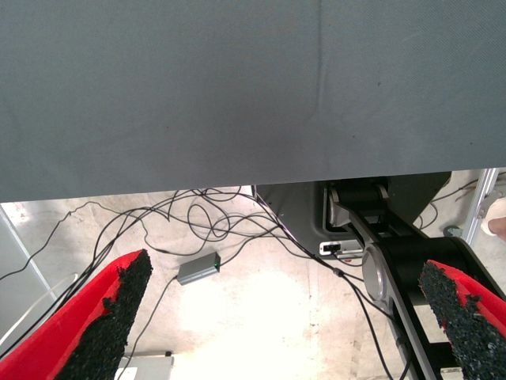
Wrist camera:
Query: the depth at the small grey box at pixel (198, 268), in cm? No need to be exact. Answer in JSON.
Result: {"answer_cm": 144}
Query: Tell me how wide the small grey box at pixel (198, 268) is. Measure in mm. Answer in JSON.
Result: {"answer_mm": 95}
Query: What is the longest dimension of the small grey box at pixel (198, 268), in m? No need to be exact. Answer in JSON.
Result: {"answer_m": 0.22}
